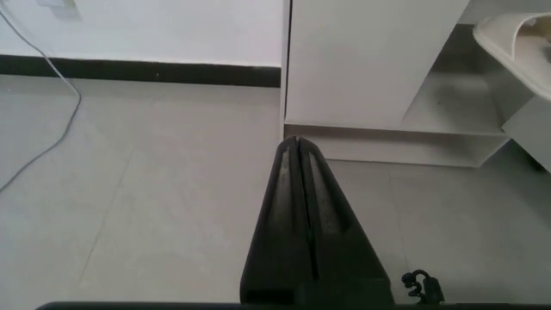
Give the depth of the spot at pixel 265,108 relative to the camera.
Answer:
~86.8 cm
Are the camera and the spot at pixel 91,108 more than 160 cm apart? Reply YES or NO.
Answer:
NO
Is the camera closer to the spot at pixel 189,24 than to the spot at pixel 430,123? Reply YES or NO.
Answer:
NO
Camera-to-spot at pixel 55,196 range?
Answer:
~69.6 cm
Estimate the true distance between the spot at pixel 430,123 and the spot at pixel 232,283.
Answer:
~57.4 cm
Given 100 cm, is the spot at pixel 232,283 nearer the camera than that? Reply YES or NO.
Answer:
YES
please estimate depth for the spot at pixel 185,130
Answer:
~81.2 cm
